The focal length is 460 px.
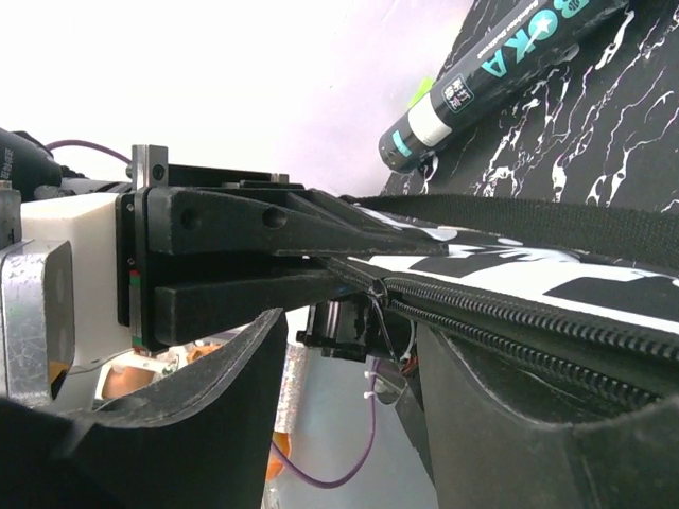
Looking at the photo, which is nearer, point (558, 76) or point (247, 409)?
point (247, 409)

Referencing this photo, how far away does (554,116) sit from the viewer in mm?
452

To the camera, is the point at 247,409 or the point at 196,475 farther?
the point at 247,409

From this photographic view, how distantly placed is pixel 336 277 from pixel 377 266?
3.1cm

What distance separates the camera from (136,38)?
609mm

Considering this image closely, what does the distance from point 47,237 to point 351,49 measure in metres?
0.62

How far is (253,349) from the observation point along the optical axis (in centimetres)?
10.4

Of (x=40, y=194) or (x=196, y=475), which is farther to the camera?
(x=40, y=194)

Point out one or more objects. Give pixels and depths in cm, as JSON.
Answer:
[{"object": "zipper", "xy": [585, 329], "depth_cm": 9.1}]

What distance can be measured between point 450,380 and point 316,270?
0.345 ft

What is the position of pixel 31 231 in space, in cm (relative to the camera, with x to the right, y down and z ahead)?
(-9.3, -0.7, 14.0)

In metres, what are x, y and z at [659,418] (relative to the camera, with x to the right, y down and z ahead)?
(0.025, 0.013, 0.035)

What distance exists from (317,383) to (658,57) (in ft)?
2.16

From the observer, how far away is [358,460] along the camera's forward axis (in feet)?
2.05

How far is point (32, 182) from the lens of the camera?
19.6cm

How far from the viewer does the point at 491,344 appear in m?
0.11

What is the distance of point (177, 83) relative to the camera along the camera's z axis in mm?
648

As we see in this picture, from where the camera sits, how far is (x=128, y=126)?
66.0cm
